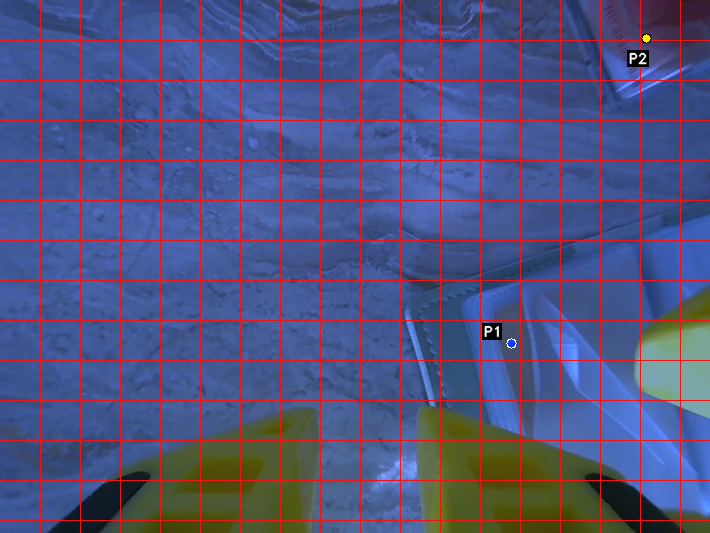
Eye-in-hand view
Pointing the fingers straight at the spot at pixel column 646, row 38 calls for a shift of 86 mm right and 78 mm up.
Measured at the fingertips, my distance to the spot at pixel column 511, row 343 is 54 mm.
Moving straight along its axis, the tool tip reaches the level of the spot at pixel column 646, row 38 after 83 mm.
